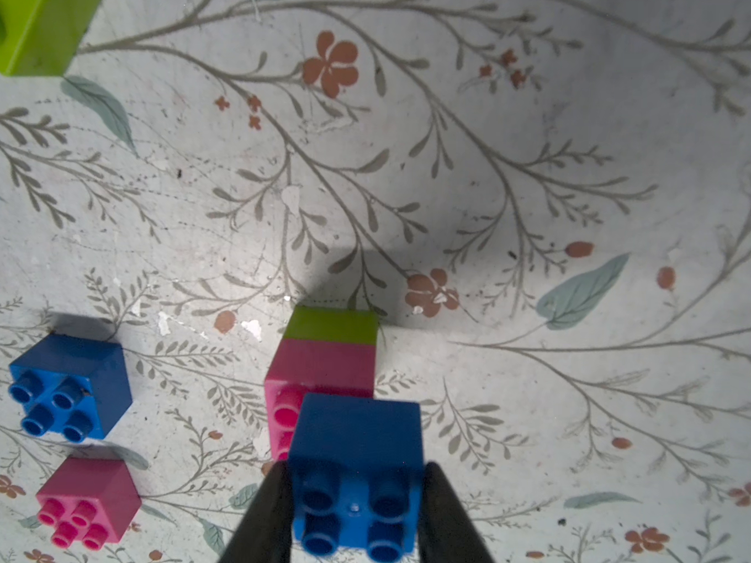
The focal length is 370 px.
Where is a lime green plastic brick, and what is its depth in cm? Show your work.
Location: (323, 324)
Edge pixels: (289, 321), (377, 329)
Span in pixels = √((377 - 289)² + (329 - 321)²) = 88 px
Real span ≈ 3.1 cm
Depth = focal length · real span / span in pixels = 370 · 3.1 / 88 = 13.0 cm
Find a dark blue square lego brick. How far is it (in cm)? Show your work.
Location: (356, 455)
Edge pixels: (290, 472), (421, 485)
Span in pixels = √((421 - 290)² + (485 - 472)²) = 132 px
Real span ≈ 3.1 cm
Depth = focal length · real span / span in pixels = 370 · 3.1 / 132 = 8.7 cm
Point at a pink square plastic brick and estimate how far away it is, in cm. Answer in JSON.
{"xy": [91, 502], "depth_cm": 17.0}
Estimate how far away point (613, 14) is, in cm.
9.6
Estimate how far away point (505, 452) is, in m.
0.162
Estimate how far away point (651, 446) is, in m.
0.154
